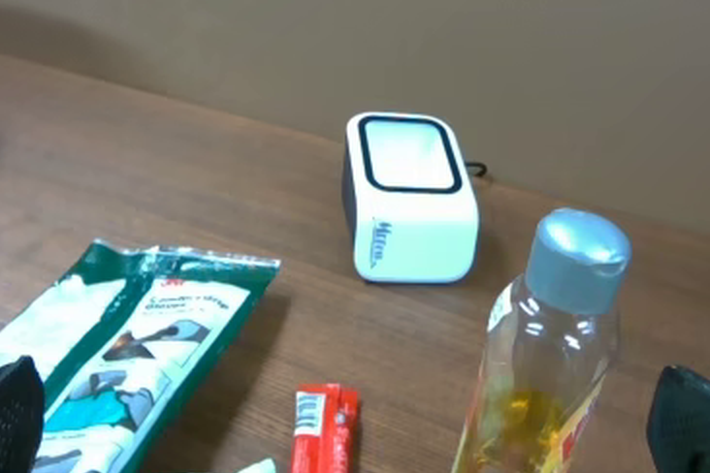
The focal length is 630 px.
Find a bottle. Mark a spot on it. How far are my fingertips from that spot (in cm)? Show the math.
Where the fingertips would meet: pixel (345, 396), depth ≈ 9.5 cm
Bottle: pixel (553, 334), depth ≈ 20.9 cm
Ahead = object depth - fingertip depth = 20.9 - 9.5 = 11.4 cm
Right of the fingertips ≈ 6.9 cm
Down from the fingertips ≈ 2.1 cm
Distance = sqrt(ahead^2 + right^2 + down^2) = sqrt(11.4^2 + 6.9^2 + 2.1^2) = 13.5 cm
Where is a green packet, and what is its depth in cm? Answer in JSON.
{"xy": [127, 332], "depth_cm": 34.1}
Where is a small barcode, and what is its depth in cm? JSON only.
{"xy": [311, 400], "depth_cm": 32.9}
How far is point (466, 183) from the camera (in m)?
0.47
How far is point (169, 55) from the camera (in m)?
0.73
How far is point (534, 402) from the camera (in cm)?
21.1
